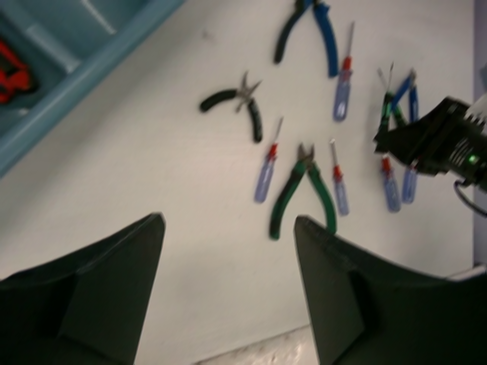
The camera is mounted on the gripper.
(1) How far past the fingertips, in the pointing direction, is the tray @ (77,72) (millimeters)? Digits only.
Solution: 149
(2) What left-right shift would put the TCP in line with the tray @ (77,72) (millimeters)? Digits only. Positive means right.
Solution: -133
